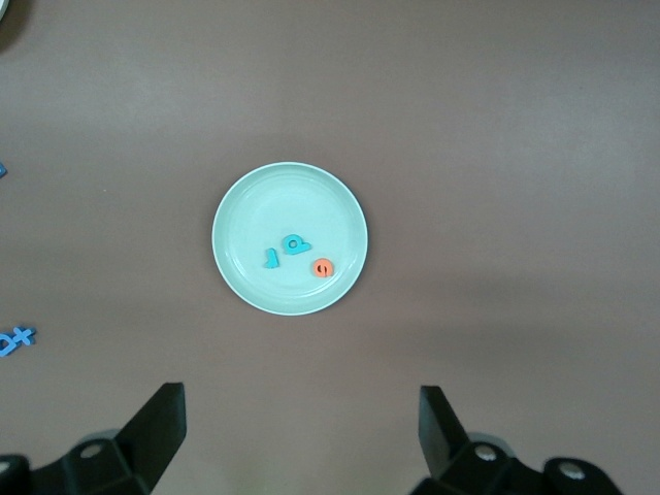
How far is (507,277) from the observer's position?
54.3 cm

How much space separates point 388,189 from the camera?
1.713 ft

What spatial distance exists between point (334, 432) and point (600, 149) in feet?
1.752

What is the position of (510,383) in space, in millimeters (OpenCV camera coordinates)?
(257, 193, 571)

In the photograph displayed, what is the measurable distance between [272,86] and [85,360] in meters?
0.464

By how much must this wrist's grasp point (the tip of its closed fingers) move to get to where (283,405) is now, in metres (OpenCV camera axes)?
(-0.061, 0.168, 0.415)

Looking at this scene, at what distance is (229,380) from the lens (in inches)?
22.51

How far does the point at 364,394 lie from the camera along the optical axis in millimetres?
575

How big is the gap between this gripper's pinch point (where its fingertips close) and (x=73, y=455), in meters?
0.083

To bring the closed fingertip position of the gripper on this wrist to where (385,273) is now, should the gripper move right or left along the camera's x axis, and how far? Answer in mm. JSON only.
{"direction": "right", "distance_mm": 82}

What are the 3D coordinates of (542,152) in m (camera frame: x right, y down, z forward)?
(0.273, -0.126, 0.514)

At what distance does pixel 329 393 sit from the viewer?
1.886ft

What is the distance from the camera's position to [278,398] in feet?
1.893

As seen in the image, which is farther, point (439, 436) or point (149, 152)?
point (149, 152)

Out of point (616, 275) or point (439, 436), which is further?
point (616, 275)

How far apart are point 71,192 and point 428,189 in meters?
0.470

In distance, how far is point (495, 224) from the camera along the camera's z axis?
0.531m

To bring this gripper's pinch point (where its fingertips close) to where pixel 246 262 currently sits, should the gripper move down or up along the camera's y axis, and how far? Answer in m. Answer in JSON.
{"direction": "up", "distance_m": 0.042}

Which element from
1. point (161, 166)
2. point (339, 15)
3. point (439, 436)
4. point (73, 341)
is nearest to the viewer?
point (439, 436)

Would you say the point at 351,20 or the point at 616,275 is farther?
the point at 616,275

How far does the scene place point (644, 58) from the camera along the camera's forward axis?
0.494m

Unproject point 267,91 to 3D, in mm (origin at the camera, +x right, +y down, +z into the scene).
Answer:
(-82, -198, 500)

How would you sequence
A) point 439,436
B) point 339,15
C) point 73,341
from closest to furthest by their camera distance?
point 439,436 → point 339,15 → point 73,341

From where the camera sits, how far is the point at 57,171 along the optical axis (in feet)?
1.700

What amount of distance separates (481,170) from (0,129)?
62.2cm

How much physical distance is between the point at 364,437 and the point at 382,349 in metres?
0.143

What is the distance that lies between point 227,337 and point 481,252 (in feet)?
1.210
